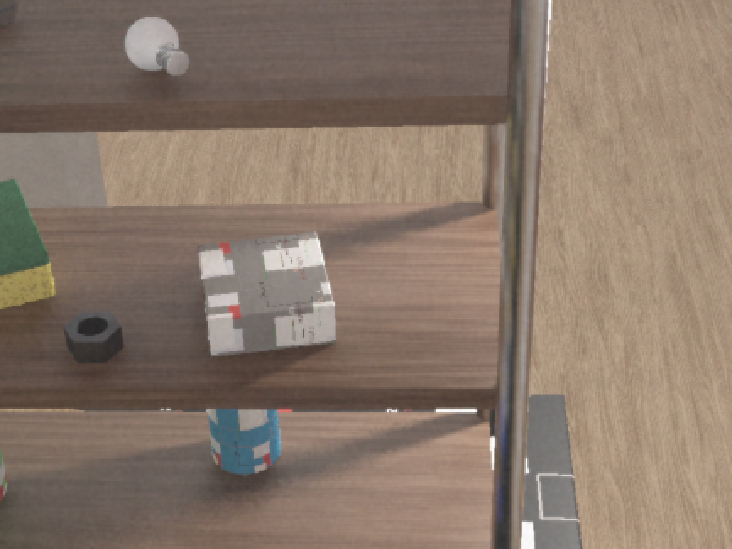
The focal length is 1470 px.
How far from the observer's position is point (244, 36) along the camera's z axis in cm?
84.0

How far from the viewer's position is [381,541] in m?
1.05

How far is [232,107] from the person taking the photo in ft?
2.56

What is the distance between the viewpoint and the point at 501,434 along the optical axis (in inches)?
35.29

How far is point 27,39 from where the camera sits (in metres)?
0.85

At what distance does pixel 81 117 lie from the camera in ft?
2.57

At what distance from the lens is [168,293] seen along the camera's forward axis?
3.192 feet

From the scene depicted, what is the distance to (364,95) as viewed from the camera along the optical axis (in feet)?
2.55

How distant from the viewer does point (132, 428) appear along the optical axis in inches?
45.68
